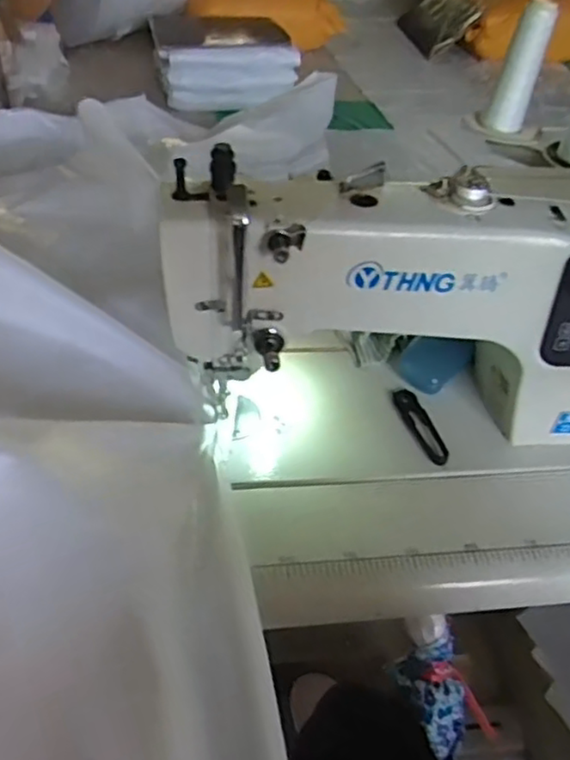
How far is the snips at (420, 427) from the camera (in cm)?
66.2
